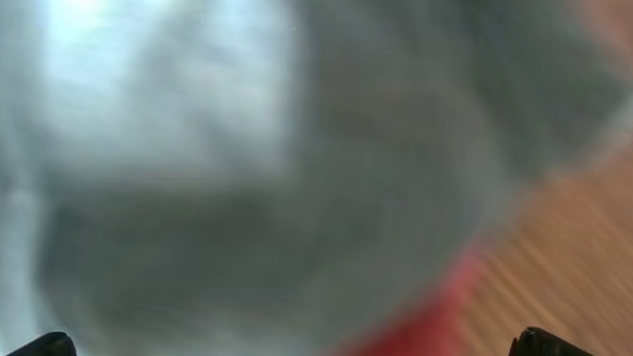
how far away is the point at (111, 135) from the camera in this shot
=> roughly 23.5 cm
Depth estimate for the point at (261, 121), please.
=> roughly 25.1 cm
depth of the point at (523, 348)
=> roughly 9.4 cm
Checking: how far is the point at (480, 129) from my camera right now?
=> roughly 28.7 cm
